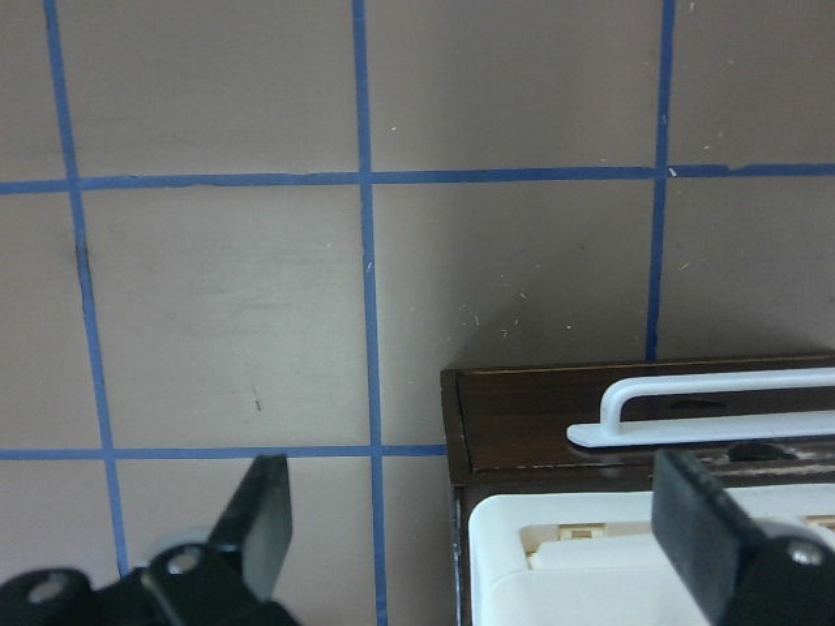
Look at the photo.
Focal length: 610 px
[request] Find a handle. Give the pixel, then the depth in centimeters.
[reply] (731, 382), 36.7 centimetres
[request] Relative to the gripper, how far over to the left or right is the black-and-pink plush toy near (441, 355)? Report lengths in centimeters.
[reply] This image doesn't seem to have a black-and-pink plush toy in it.
